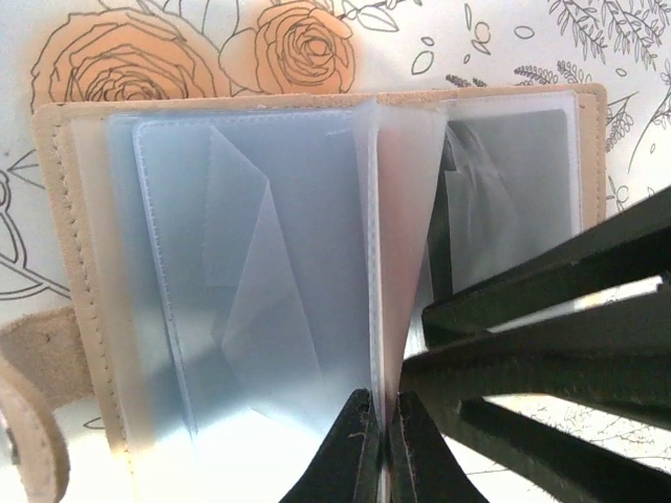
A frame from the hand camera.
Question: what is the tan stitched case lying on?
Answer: a white surface with a floral print

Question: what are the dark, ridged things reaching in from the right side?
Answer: black gripper fingers

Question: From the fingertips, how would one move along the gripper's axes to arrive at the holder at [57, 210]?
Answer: Roughly 0.068 meters left, 0.040 meters up and 0.015 meters forward.

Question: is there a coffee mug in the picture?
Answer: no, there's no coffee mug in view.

